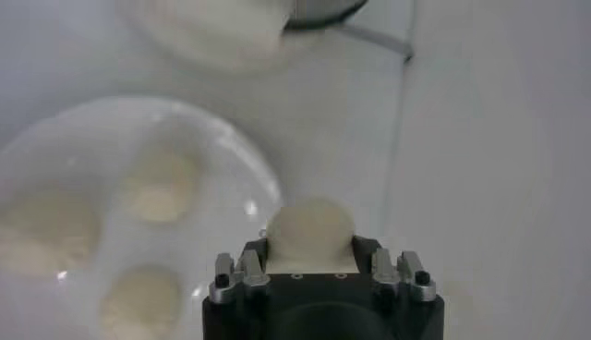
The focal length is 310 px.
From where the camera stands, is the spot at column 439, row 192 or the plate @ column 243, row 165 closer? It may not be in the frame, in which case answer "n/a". the plate @ column 243, row 165
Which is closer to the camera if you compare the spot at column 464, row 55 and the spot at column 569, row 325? the spot at column 464, row 55
